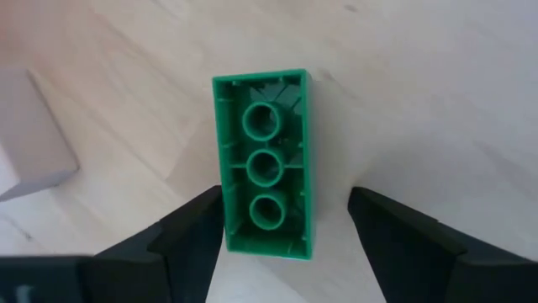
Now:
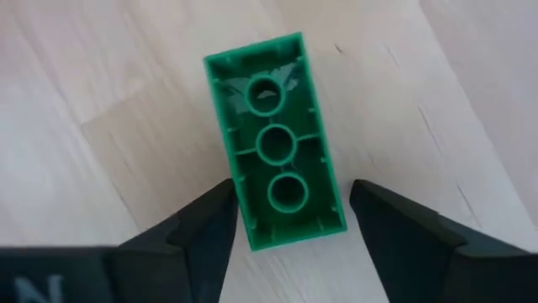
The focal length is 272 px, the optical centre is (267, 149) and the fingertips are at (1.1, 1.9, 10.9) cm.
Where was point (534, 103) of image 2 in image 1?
out of view
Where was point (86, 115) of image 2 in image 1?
[167, 172]
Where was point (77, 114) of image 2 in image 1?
[161, 174]
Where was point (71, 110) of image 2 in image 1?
[156, 171]
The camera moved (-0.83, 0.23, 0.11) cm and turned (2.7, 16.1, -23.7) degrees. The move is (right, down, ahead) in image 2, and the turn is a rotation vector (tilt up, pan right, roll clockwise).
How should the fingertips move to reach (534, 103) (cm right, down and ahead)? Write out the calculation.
Match in image 1: out of view, so can't triangulate
Estimated depth ~ 10.1 cm
Right of the camera = (x - centre x) * depth / focal length = (534 - 267) * 10.1 / 272 = 9.9 cm
Down from the camera = (y - centre y) * depth / focal length = (103 - 149) * 10.1 / 272 = -1.7 cm
From the fingertips = (right, down, depth) - fingertips = (9.9, -1.7, 10.1) - (1.1, 1.9, 10.9) = (8.8, -3.6, -0.8) cm
Between the fingers? no
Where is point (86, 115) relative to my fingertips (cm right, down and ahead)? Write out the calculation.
Match in image 1: (167, 172)
Lens distortion: small
Corrected for the turn = (167, 172) rotated by (-2.7, -16.1, 23.7) degrees = (65, 123)
Parallax in x = 65 - 86 = -21 px
Pixels from centre = 65 - 267 = -202 px
Depth = (focal length * move right - pixels from centre * move ahead) / parallax = (272 * (-0.83) - (-202) * 0.11) / (-21) = (-225.76 - (-22.22)) / (-21) = -203.54 / (-21) = 9.7 cm
Right of the camera = (x - centre x) * depth / focal length = (86 - 267) * 9.7 / 272 = -6.5 cm
Down from the camera = (y - centre y) * depth / focal length = (115 - 149) * 9.7 / 272 = -1.2 cm
From the fingertips = (right, down, depth) - fingertips = (-6.5, -1.2, 9.7) - (1.1, 1.9, 10.9) = (-7.6, -3.1, -1.2) cm
Between the fingers? no
